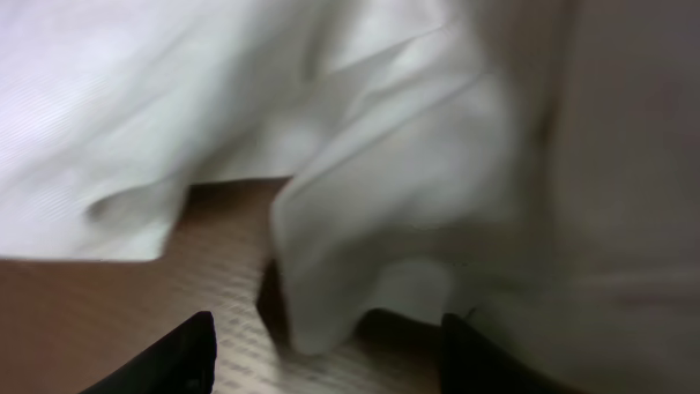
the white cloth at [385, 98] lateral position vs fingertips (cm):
right 1.5
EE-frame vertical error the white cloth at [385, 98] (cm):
up 5.6
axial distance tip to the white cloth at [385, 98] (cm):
2.7
